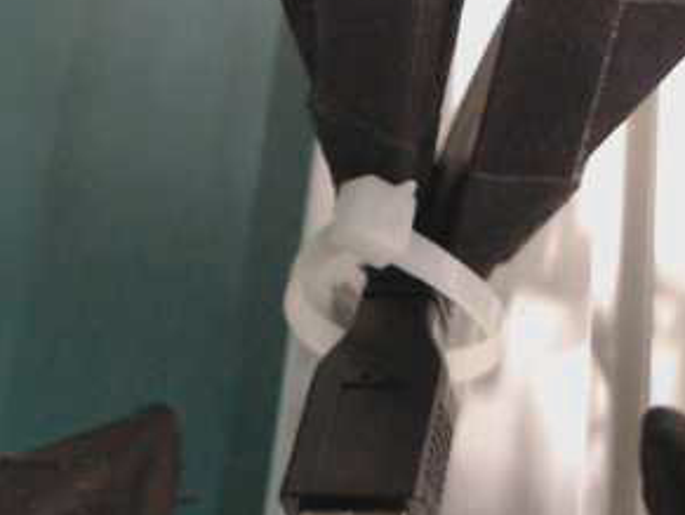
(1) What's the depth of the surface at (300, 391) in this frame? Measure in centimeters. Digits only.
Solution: 20.1
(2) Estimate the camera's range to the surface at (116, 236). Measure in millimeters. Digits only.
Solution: 233
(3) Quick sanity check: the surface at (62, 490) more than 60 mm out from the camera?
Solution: yes
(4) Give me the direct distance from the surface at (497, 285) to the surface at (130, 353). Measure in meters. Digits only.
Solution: 0.056
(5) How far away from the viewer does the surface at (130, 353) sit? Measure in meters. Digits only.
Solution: 0.225
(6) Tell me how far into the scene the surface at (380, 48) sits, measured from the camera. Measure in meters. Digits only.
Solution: 0.148
